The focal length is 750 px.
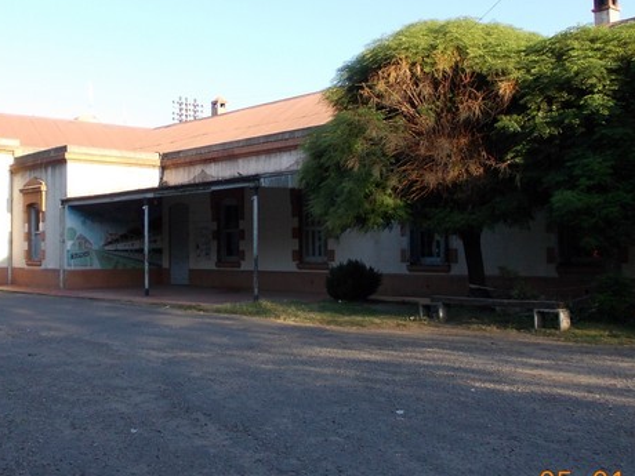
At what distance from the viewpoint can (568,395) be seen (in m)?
7.84

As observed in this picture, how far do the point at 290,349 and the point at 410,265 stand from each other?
9278mm

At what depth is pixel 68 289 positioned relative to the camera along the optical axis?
1007 inches

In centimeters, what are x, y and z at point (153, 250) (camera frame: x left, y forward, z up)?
(609, 2783, -46)

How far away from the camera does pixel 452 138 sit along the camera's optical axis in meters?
14.1

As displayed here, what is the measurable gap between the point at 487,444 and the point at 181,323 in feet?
33.1

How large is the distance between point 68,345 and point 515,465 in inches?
323

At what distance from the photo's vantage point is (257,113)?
30843mm

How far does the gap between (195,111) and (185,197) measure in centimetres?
4992

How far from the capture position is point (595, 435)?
625cm

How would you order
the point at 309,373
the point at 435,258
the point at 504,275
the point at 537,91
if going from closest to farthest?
the point at 309,373
the point at 537,91
the point at 504,275
the point at 435,258

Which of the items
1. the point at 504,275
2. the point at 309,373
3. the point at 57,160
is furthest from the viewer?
the point at 57,160

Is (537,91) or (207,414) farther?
(537,91)

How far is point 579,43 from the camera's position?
13198 millimetres

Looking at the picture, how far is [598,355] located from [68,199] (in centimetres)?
1930

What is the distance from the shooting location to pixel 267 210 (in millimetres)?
24166

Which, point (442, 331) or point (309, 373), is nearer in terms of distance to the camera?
point (309, 373)

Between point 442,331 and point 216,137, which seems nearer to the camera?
point 442,331

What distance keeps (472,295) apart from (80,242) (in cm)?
1533

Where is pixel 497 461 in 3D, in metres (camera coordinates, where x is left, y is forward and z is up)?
(-1.28, 5.57, -1.60)

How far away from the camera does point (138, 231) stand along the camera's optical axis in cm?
2727

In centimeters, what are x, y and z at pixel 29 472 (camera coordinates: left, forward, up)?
(205, 534, -167)

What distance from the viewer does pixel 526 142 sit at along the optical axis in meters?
13.4
